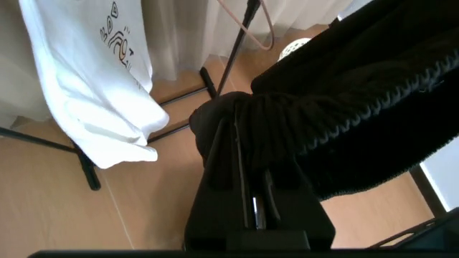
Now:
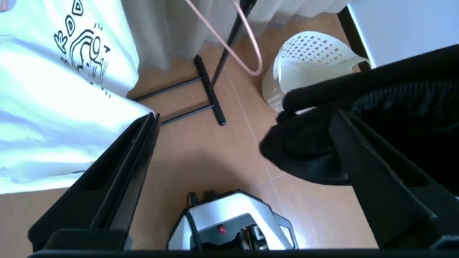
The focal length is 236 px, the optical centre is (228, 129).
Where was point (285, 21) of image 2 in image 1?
[282, 34]
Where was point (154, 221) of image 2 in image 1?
[168, 226]
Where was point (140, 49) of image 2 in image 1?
[153, 61]
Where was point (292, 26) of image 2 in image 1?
[288, 37]
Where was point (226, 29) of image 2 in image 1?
[229, 42]
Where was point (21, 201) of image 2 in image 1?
[39, 212]
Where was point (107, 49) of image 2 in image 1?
[131, 52]
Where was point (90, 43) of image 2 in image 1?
[120, 44]
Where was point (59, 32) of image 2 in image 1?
[103, 28]
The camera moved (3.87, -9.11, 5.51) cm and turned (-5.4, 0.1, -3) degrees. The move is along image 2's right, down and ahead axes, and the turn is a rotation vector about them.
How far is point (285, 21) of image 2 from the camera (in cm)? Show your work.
Match in image 1: (282, 34)
Lens distortion: small
With the camera's turn undone = (282, 34) rotated by (5.4, -0.1, 3) degrees = (290, 10)
Disparity in y = 10 - 21 = -11 px
Pixels from centre = 10 - 129 = -119 px
Depth = (focal length × move down - pixels from centre × move ahead) / disparity = (236 × (-9.11) - (-119) × 5.51) / (-11) = (-2149.96 - (-655.69)) / (-11) = -1494.27 / (-11) = 135.8 cm
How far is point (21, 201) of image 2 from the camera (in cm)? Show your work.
Match in image 1: (39, 212)
Lens distortion: small
With the camera's turn undone = (39, 212) rotated by (5.4, -0.1, 3) degrees = (40, 178)
Disparity in y = 178 - 201 = -23 px
Pixels from centre = 178 - 129 = 49 px
Depth = (focal length × move down - pixels from centre × move ahead) / disparity = (236 × (-9.11) - 49 × 5.51) / (-23) = (-2149.96 - 269.99) / (-23) = -2419.95 / (-23) = 105.2 cm
